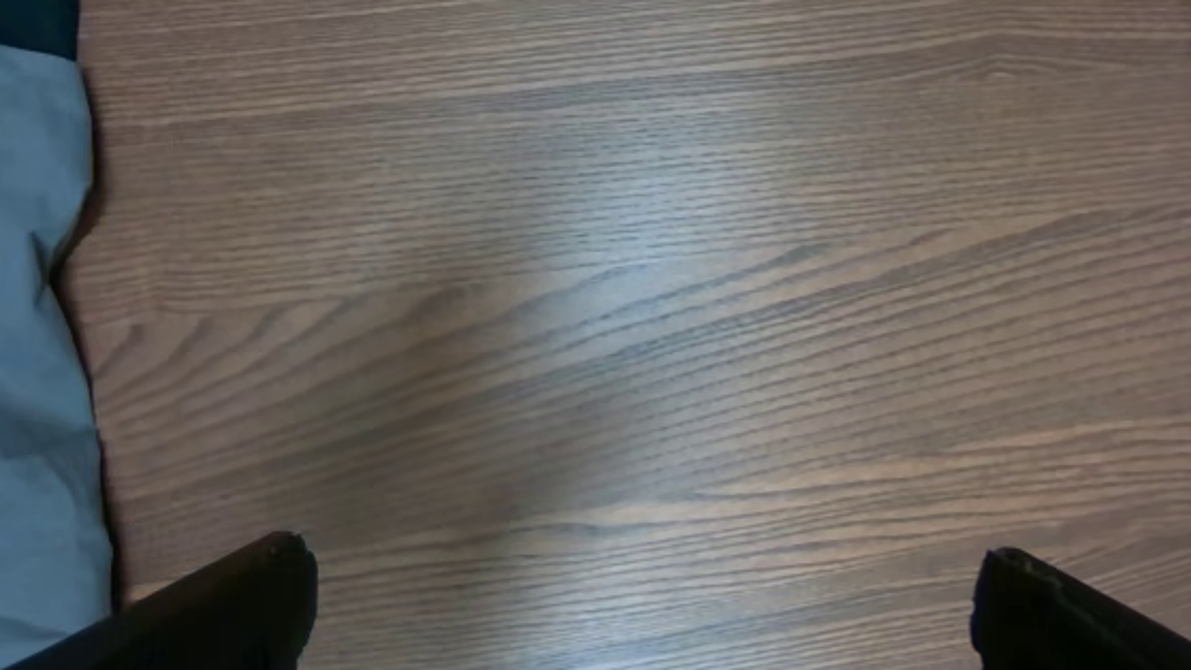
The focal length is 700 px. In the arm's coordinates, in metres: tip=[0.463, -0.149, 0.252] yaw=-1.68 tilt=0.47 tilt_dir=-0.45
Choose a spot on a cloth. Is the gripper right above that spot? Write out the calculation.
Cloth: pixel (37, 547)
Spot straight below the gripper: (563, 386)
Error right in the picture: about -0.222 m
Error up in the picture: about -0.064 m
Picture right, in the arm's axes = (cos(yaw), sin(yaw)) = (cos(-1.68), sin(-1.68)) = (-0.109, -0.994)
Picture up, in the arm's axes = (-sin(yaw), cos(yaw)) = (0.994, -0.109)
Move = error right * picture right + error up * picture up = -0.222 * (-0.109, -0.994) + (-0.064) * (0.994, -0.109) = (-0.039, 0.228) m
New position = tip + move = (0.463, -0.149) + (-0.039, 0.228) = (0.424, 0.079) m
Distance to move = sqrt((-0.039)^2 + 0.228^2) = 0.231 m
Lined up (within 0.02 m)? 0.231 >= 0.02, so no
